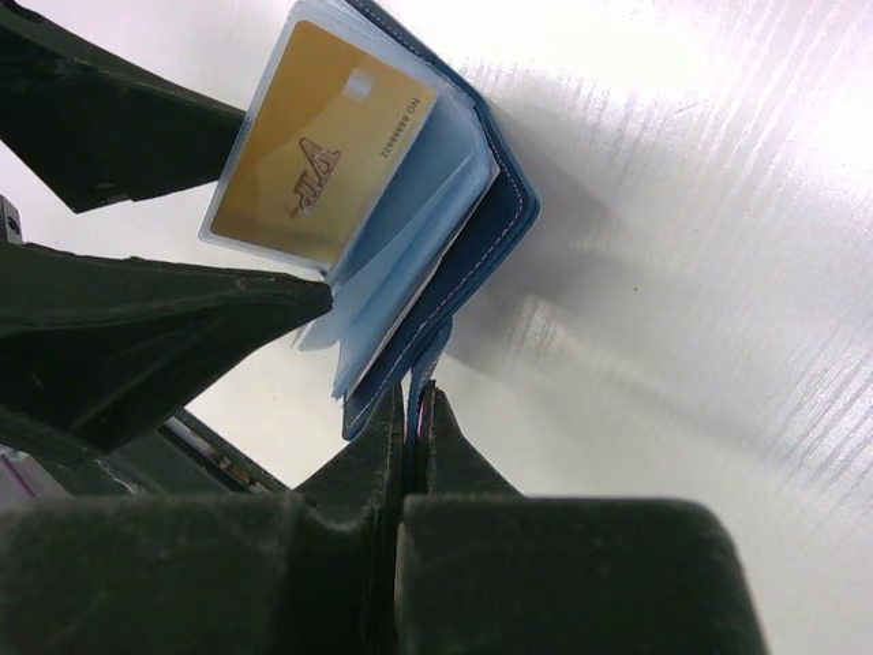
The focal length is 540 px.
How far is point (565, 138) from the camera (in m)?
0.176
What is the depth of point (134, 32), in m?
0.264
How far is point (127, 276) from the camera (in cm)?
11.9
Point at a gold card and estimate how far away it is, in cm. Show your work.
Pixel: (341, 116)
Opposite edges: (282, 251), (368, 55)
Size in the image = √((368 - 282)² + (251 - 55)²) = 214 px
True size ≈ 7.1 cm
Depth = focal length · true size / size in the image = 540 · 7.1 / 214 = 17.9 cm
